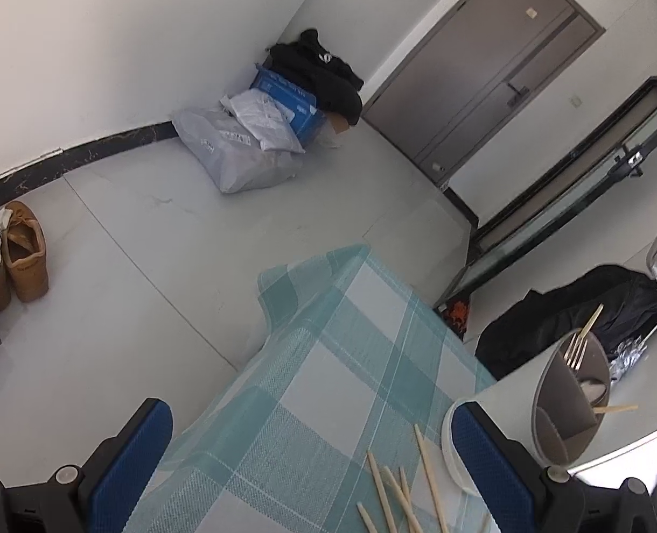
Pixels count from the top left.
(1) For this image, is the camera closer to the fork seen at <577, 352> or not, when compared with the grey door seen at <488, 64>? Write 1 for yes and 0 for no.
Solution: 1
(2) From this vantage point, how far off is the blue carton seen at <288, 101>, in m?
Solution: About 1.128 metres.
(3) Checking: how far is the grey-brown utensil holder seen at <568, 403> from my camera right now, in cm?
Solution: About 23.8 centimetres.
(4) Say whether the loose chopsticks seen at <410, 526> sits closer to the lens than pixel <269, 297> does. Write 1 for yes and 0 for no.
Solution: 1
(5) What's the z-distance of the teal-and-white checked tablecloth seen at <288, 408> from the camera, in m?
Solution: About 0.217 metres.
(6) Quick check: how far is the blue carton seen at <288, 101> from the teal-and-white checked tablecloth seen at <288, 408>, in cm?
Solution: About 116.5 centimetres.
